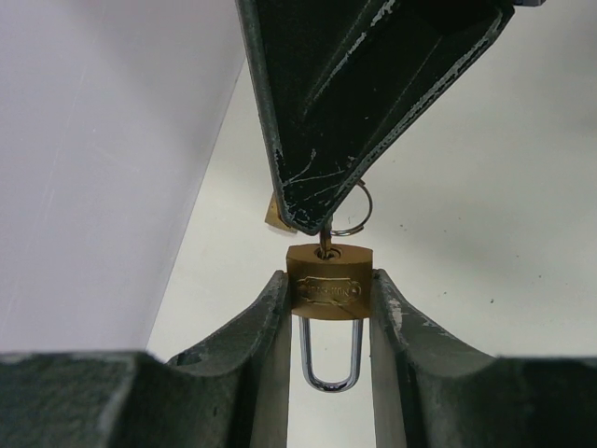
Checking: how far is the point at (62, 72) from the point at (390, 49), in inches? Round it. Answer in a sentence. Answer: As the crow flies, the point at (62, 72) to the point at (390, 49) is 28in.
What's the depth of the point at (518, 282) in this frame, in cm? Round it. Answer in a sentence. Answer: From the viewpoint of this photo, the point at (518, 282) is 36cm away.
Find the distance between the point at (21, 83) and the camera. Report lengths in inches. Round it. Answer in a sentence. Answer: From where the picture was taken, the point at (21, 83) is about 25in away.
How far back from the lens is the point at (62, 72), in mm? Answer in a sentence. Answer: Relative to the camera, the point at (62, 72) sits at a depth of 659mm.
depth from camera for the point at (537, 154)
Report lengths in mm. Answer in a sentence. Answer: The point at (537, 154) has a depth from the camera of 369mm.
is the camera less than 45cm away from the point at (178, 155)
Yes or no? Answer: no
